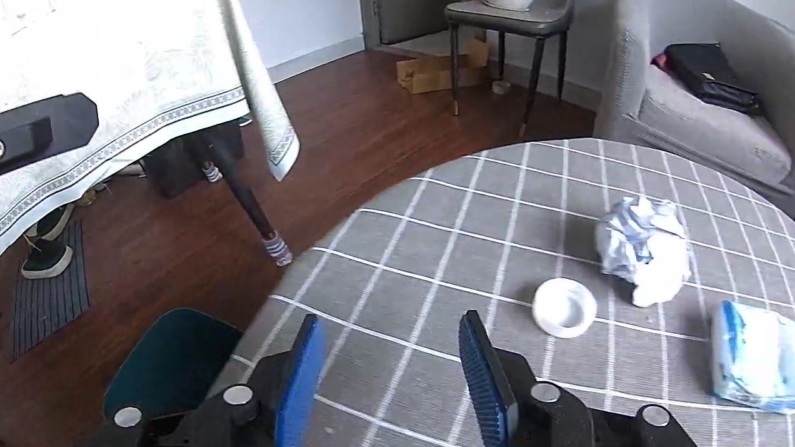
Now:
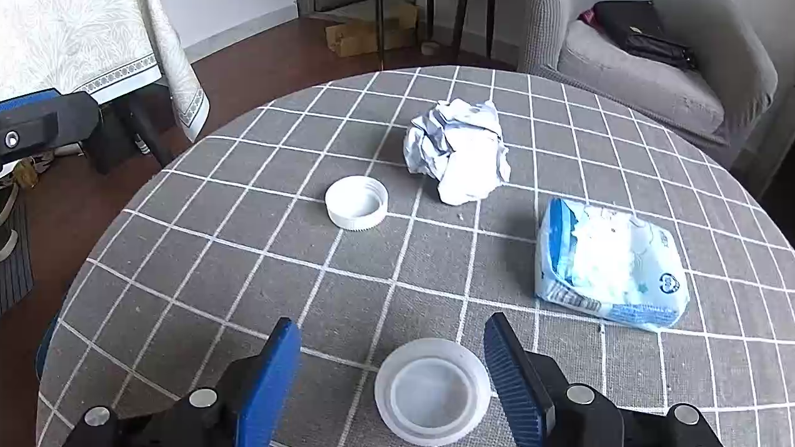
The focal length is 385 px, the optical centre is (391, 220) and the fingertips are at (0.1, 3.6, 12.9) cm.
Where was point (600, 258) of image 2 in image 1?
[759, 357]
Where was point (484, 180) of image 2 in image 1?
[672, 285]
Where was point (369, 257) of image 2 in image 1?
[583, 366]
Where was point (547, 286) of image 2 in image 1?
[728, 386]
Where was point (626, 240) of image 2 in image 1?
[775, 337]
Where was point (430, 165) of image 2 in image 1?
[631, 271]
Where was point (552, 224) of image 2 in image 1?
[729, 329]
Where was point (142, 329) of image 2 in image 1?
out of view
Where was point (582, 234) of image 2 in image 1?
[748, 336]
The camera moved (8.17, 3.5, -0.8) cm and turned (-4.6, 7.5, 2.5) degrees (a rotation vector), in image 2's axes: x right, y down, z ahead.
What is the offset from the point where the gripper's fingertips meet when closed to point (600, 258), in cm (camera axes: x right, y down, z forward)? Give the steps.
Same point in image 1: (759, 357)
Lens distortion: too large to triangulate
Depth ≈ 15.6 cm
Right of the camera ≈ 9.5 cm
Down from the camera ≈ 1.7 cm
Offset = (right, down, depth) − fingertips = (9.5, 1.7, 15.6) − (0.1, 3.6, 12.9) = (9.4, -1.9, 2.7) cm
Would the fingertips close on that exact spot? no
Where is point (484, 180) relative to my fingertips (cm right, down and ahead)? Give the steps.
Same point in image 1: (672, 285)
Lens distortion: too large to triangulate
Depth ≈ 19.3 cm
Right of the camera ≈ 4.8 cm
Down from the camera ≈ -2.1 cm
Offset = (right, down, depth) − fingertips = (4.8, -2.1, 19.3) − (0.1, 3.6, 12.9) = (4.7, -5.7, 6.4) cm
Would the fingertips close on that exact spot? no
